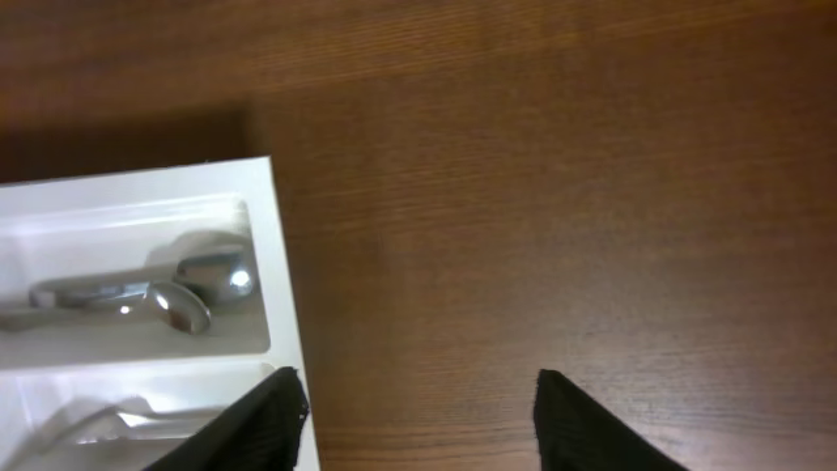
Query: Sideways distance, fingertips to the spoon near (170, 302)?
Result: 16.3 centimetres to the left
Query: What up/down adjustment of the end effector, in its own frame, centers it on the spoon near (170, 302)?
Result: 8.6 centimetres down
